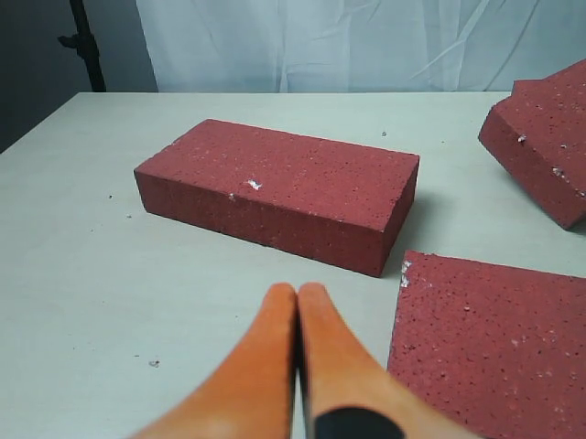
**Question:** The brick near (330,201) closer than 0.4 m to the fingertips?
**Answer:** yes

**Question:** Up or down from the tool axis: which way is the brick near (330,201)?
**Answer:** down

